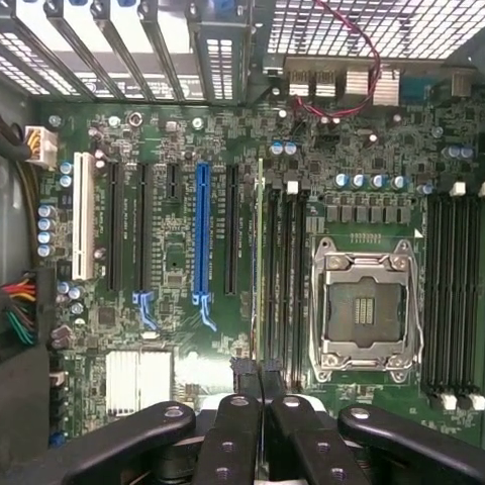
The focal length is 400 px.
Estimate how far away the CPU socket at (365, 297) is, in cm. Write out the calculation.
Physical span ≈ 8.2 cm
Endpoints: (365, 253), (365, 369)
Span in the image = 369 - 253 = 116 px
Depth = focal length × physical span / span in the image = 400 × 8.2 / 116 = 28.3 cm
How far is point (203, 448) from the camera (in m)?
0.08
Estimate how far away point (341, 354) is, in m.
0.28
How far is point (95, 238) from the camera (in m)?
0.28
